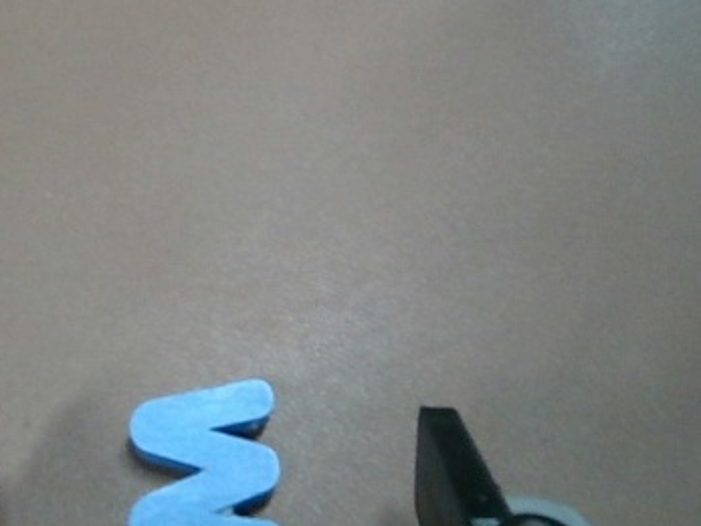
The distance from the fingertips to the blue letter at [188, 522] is 1.5 cm.
